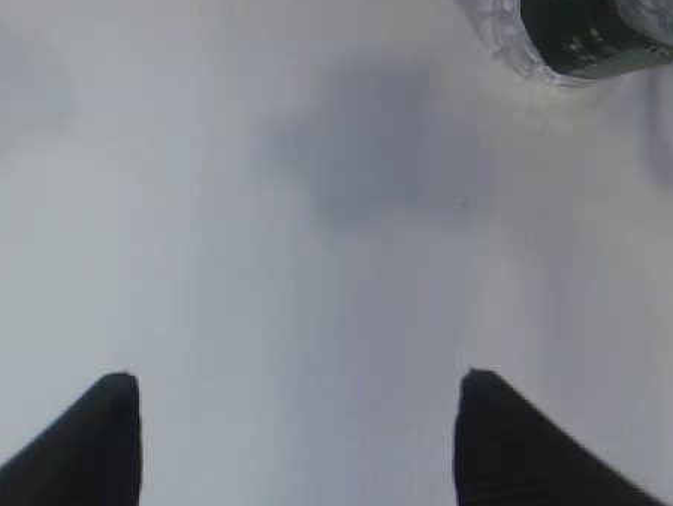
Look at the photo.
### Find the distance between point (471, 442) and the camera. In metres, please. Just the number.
0.113

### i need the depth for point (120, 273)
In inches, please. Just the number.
10.4

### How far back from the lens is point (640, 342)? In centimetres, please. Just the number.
31.8

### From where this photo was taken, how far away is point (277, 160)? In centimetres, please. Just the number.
27.5

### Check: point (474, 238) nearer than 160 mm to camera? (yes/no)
no

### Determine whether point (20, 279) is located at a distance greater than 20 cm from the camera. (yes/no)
yes

